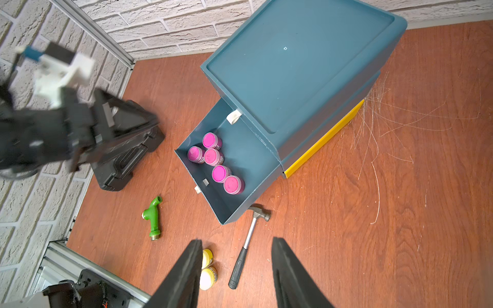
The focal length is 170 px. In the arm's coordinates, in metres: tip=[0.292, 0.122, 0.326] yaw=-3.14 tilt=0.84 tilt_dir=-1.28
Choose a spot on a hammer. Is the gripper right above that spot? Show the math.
Hammer: pixel (259, 213)
Going straight down, the gripper lands at: (282, 224)
Gap right in the picture ≈ -0.049 m
Gap up in the picture ≈ 0.021 m
Picture right, in the arm's axes = (cos(yaw), sin(yaw)) = (cos(-3.14), sin(-3.14)) = (-1.000, -0.002)
Picture up, in the arm's axes = (-sin(yaw), cos(yaw)) = (0.002, -1.000)
Move = gap right × picture right + gap up × picture up = -0.049 × (-1.000, -0.002) + 0.021 × (0.002, -1.000) = (0.049, -0.021) m
Goal = tip + move = (0.292, 0.122) + (0.049, -0.021) = (0.341, 0.101) m
Length of the move = √(0.049² + (-0.021)²) = 0.053 m
Lined up (within 0.02 m)? 0.053 ≥ 0.02, so no
